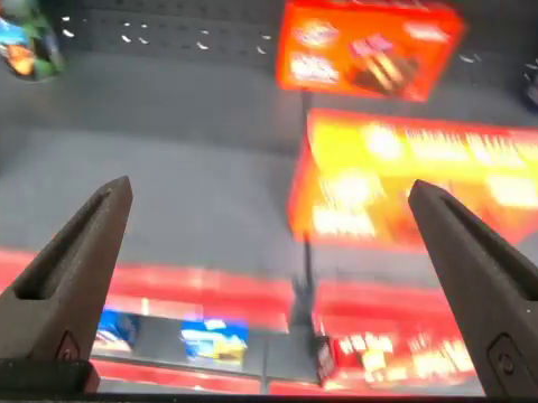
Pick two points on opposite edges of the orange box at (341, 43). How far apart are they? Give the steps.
Physical size ~ 18.8 cm
Edge pixels: (281, 37), (451, 54)
Apparent size = sqrt((451 - 281)**2 + (54 - 37)**2) = 171 px
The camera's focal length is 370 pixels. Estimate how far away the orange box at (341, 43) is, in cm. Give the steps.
Distance from the camera = focal length * physical size / apparent size = 370 * 18.8 / 171 = 40.7 cm
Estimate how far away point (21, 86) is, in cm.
41.9
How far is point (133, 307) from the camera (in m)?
0.31
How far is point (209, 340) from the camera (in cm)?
54.2
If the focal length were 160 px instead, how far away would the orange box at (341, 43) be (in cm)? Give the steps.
Distance from the camera = focal length * physical size / apparent size = 160 * 18.8 / 171 = 17.6 cm
